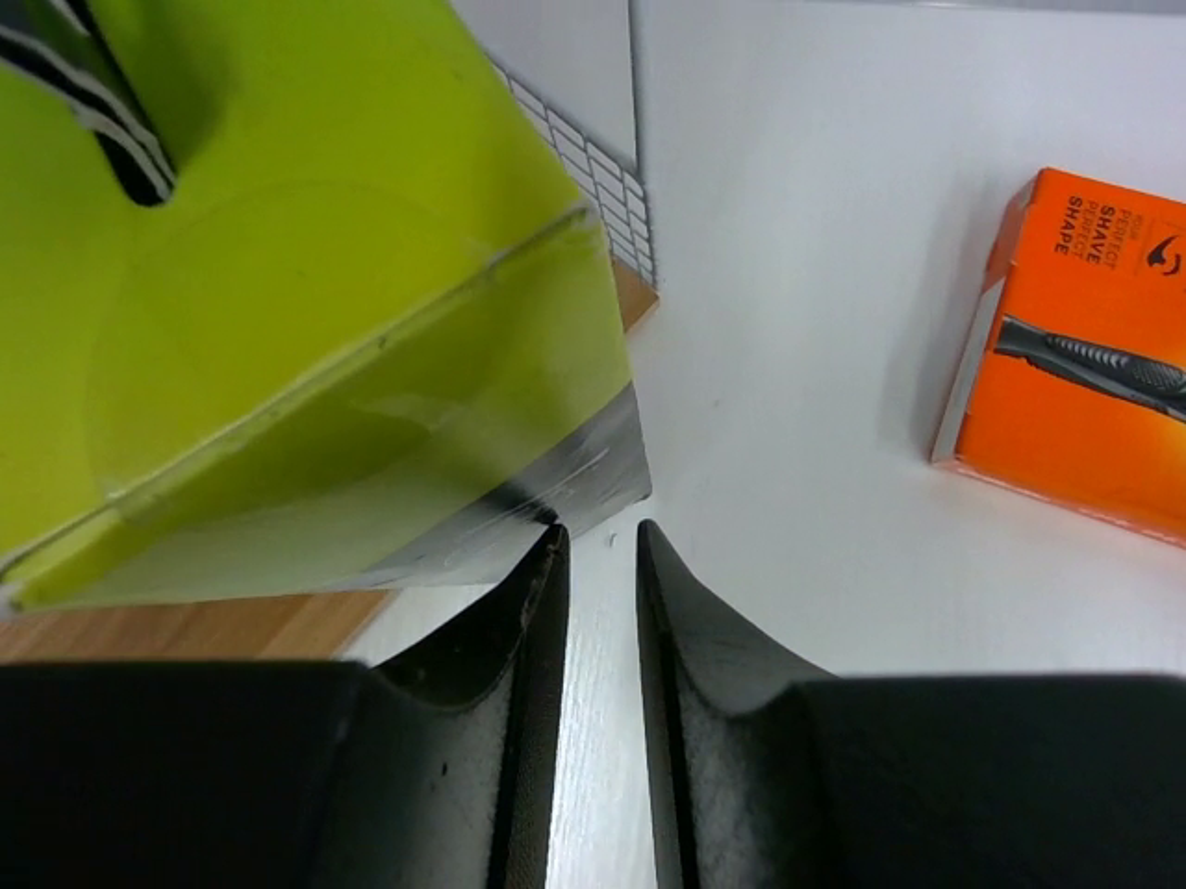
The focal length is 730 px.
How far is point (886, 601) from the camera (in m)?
0.233
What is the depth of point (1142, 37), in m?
0.253
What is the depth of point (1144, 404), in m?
0.213
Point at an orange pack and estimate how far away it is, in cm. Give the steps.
Pixel: (1064, 415)
Edges: (1057, 502), (1147, 195)
Apparent size = √((1147 − 1057)² + (502 − 195)²) = 320 px
Actual size ≈ 9.9 cm
Distance from the camera = focal length × actual size ÷ apparent size = 730 × 9.9 ÷ 320 = 22.6 cm
